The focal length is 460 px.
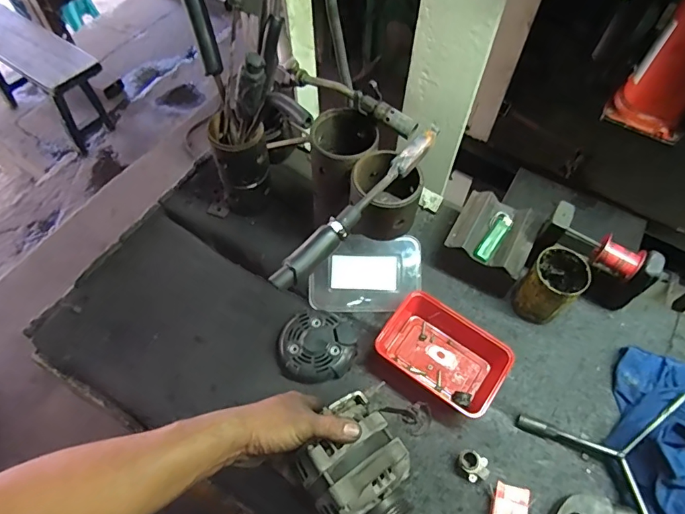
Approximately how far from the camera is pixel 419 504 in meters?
0.594

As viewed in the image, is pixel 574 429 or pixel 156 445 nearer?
pixel 156 445

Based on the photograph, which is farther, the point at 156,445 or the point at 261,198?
the point at 261,198

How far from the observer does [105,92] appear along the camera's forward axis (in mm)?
2504

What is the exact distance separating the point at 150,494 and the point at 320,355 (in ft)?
0.969

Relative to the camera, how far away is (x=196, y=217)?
811mm

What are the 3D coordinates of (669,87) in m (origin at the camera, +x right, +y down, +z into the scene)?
(0.499, -0.258, 0.679)

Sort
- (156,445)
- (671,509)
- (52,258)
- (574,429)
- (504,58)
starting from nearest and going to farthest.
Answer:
(156,445), (671,509), (574,429), (504,58), (52,258)

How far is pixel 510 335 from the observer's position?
2.302 feet

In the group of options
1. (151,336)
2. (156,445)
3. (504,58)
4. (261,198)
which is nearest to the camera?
(156,445)

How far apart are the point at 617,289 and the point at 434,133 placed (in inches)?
15.25

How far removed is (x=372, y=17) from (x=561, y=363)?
68.63 inches

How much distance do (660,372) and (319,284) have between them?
0.514 metres

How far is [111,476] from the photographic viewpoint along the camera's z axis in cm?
39.4

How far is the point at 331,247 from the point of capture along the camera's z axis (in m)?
0.506

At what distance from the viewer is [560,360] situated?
0.680 m

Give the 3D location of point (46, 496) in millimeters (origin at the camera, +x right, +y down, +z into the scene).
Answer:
(-226, 183, 359)

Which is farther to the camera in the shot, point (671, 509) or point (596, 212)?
point (596, 212)

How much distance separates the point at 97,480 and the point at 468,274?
572 millimetres

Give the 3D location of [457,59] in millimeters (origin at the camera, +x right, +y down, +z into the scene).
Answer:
(190, -326, 751)

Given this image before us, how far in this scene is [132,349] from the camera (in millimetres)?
698

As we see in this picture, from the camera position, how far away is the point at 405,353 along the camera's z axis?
2.251 ft

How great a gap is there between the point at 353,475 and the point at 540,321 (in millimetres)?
395
